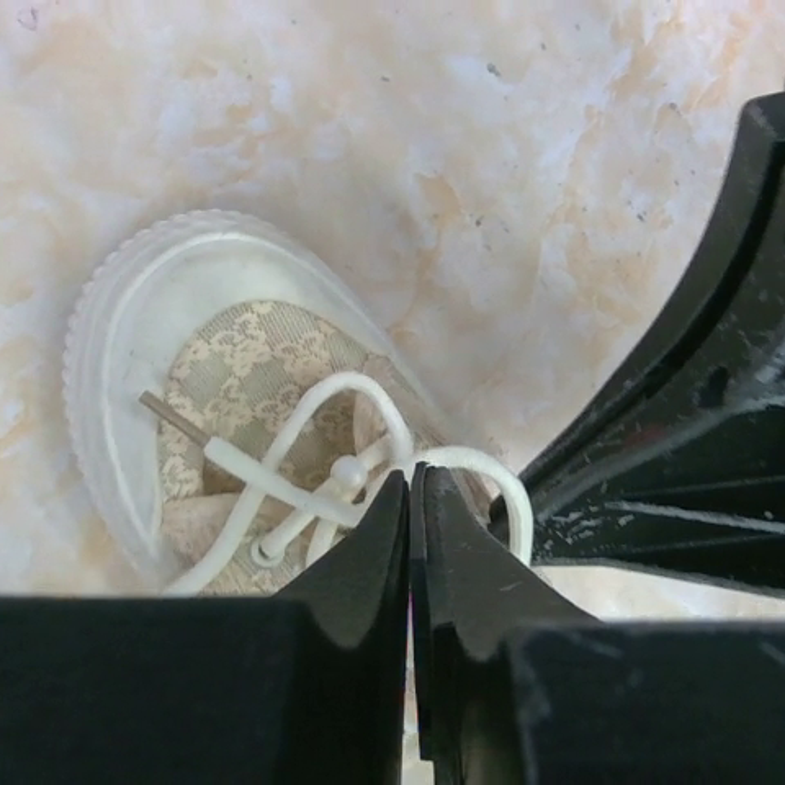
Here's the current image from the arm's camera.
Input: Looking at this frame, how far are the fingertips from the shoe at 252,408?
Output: 2.7 in away.
